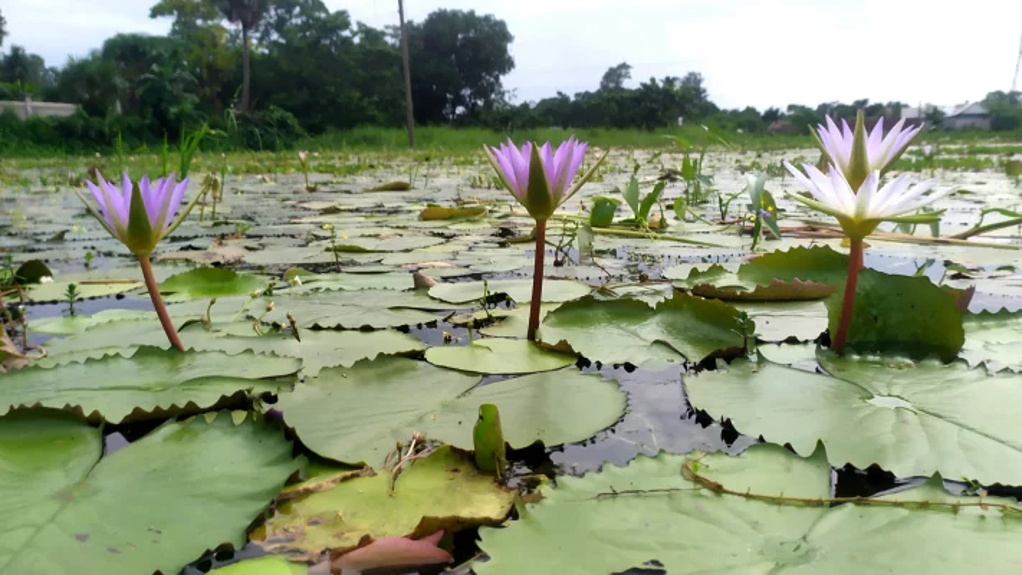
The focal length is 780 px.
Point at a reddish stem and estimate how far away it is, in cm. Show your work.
Pixel: (538, 279)
Edge pixels: (532, 339), (542, 220)
Size in the image = sqrt((542 - 532)**2 + (339 - 220)**2) = 119 px
Actual size ~ 10.7 cm
Distance = focal length * actual size / size in the image = 780 * 10.7 / 119 = 70.1 cm
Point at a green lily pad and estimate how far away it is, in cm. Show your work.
Pixel: (440, 408)
Edge pixels: (279, 408), (624, 400)
Size in the image = sqrt((624 - 279)**2 + (408 - 400)**2) = 345 px
Actual size ~ 25.5 cm
Distance = focal length * actual size / size in the image = 780 * 25.5 / 345 = 57.7 cm
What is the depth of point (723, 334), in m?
0.70
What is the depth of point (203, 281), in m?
1.01
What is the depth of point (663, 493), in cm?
44.9
